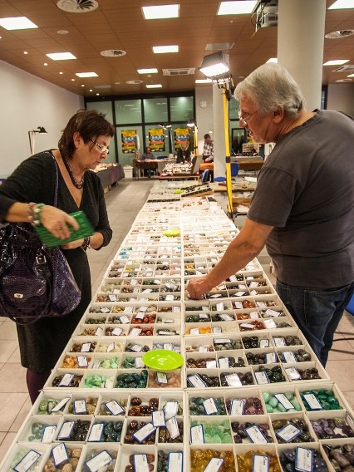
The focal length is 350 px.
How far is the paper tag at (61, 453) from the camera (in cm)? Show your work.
Opposite edges: (57, 444), (63, 464)
Actual size ≈ 6.5 cm
Size in the image = √((63 − 57)² + (464 − 444)²) = 21 px
Depth = focal length × actual size / size in the image = 350 × 6.5 / 21 = 108.3 cm
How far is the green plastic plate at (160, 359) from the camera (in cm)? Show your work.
Opposite edges: (142, 360), (183, 360)
Actual size ≈ 18.4 cm
Size in the image = 183 − 142 = 41 px
Depth = focal length × actual size / size in the image = 350 × 18.4 / 41 = 157.1 cm
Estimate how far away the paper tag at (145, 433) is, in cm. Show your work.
Opposite edges: (135, 439), (153, 425)
Actual size ≈ 8.0 cm
Size in the image = √((153 − 135)² + (439 − 425)²) = 23 px
Depth = focal length × actual size / size in the image = 350 × 8.0 / 23 = 121.7 cm
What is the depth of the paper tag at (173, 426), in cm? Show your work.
Opposite edges: (169, 418), (176, 438)
Actual size ≈ 7.4 cm
Size in the image = √((176 − 169)² + (438 − 418)²) = 21 px
Depth = focal length × actual size / size in the image = 350 × 7.4 / 21 = 123.3 cm
